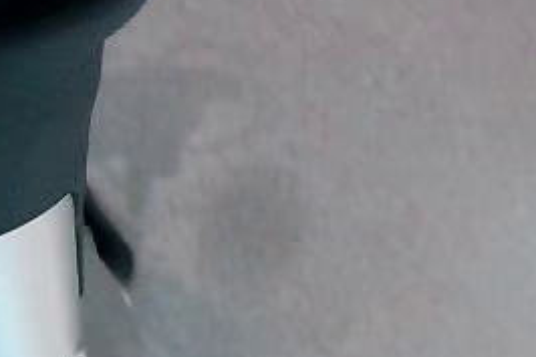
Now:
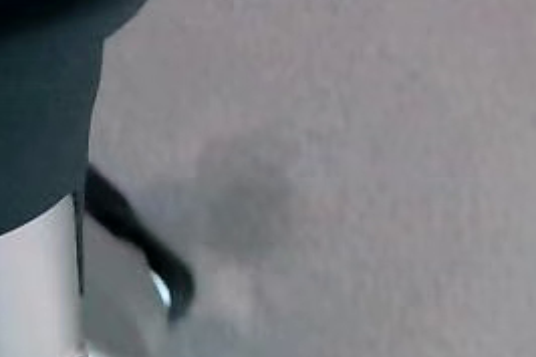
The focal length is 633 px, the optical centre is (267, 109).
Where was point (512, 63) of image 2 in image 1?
[500, 105]
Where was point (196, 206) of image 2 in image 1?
[162, 175]
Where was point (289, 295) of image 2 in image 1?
[233, 281]
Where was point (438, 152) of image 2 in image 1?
[408, 175]
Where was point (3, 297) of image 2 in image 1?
on the gripper
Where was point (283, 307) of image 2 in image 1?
[225, 291]
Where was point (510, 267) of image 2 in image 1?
[447, 298]
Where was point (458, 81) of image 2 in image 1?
[444, 110]
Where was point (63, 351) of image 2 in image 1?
on the gripper
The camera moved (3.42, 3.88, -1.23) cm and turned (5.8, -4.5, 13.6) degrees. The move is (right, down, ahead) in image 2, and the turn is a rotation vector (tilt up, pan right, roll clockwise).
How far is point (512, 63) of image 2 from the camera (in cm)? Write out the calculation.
Match in image 1: (500, 105)
Lens distortion: small
Without the rotation = (500, 105) rotated by (-5.8, 4.5, -13.6) degrees = (558, 107)
Shift in x = 558 - 512 = 46 px
Pixels from centre = 558 - 267 = 291 px
Depth = (focal length * move right - pixels from centre * move ahead) / shift = (633 * 3.42 - 291 * (-1.23)) / 46 = (2164.86 - (-357.93)) / 46 = 2522.79 / 46 = 54.8 cm
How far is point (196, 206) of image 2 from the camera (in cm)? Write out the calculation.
Match in image 1: (162, 175)
Lens distortion: small
Without the rotation = (162, 175) rotated by (-5.8, 4.5, -13.6) degrees = (237, 257)
Shift in y = 257 - 206 = 51 px
Pixels from centre = 257 - 109 = 148 px
Depth = (focal length * move down - pixels from centre * move ahead) / shift = (633 * 3.88 - 148 * (-1.23)) / 51 = (2456.04 - (-182.04)) / 51 = 2638.08 / 51 = 51.7 cm
